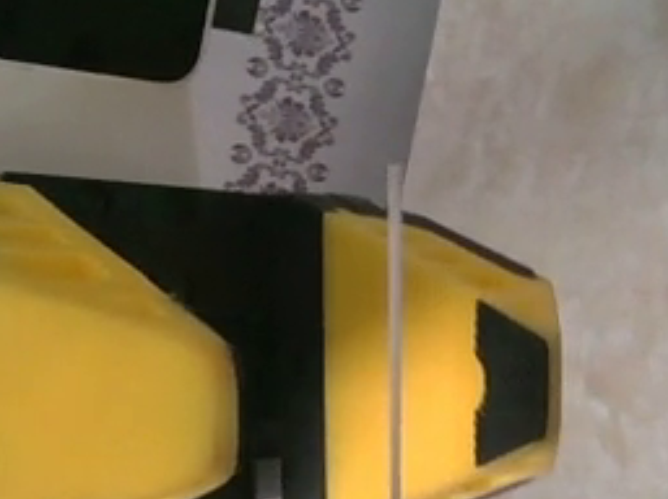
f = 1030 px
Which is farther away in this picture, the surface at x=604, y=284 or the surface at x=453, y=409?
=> The surface at x=604, y=284, it's more distant.
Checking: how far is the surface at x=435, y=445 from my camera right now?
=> That's 5.9 in.
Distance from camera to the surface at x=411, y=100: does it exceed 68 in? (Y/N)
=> N
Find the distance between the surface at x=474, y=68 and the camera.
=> Close to 24.0 in.
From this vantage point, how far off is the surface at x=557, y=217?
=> 18.7 in.
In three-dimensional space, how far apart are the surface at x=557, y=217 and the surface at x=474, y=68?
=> Roughly 6.3 in in a straight line.
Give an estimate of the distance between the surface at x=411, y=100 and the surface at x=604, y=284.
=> Somewhere around 14.1 in.
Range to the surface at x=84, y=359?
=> Depth: 4.3 in.
